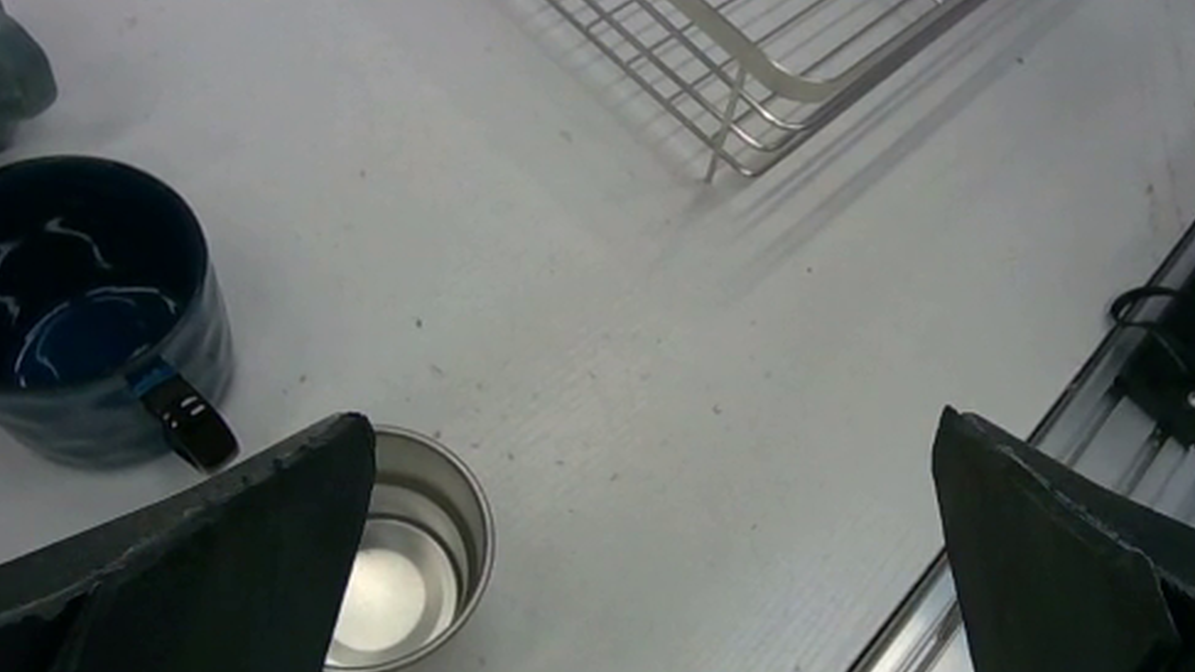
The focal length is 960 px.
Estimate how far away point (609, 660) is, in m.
0.375
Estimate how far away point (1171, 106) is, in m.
0.616
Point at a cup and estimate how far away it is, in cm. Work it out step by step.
Pixel: (57, 290)
Edges: (66, 158), (66, 462)
Span in the image = 462 − 158 = 304 px
Actual span ≈ 10.7 cm
Depth = focal length × actual span / span in the image = 960 × 10.7 / 304 = 33.8 cm
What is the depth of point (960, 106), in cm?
56.7
